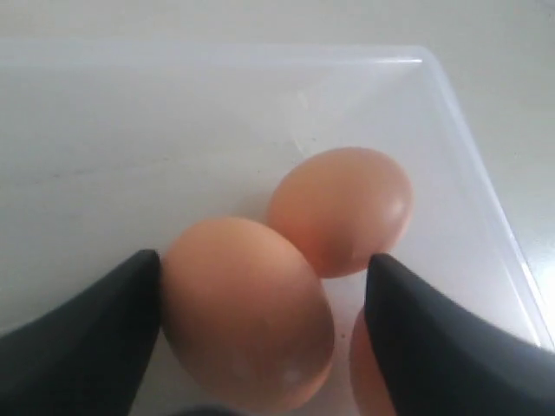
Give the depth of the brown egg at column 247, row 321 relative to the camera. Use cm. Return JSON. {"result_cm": 9.6}
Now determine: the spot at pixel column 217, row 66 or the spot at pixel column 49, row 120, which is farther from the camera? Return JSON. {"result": "spot at pixel column 217, row 66"}
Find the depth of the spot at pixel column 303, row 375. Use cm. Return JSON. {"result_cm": 10.3}
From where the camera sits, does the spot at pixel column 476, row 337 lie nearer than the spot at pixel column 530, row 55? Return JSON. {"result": true}
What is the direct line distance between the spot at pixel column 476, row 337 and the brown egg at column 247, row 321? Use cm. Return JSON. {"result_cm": 4.7}
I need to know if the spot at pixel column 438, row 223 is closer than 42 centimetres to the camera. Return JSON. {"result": true}
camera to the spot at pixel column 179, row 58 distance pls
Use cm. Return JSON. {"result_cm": 17.9}
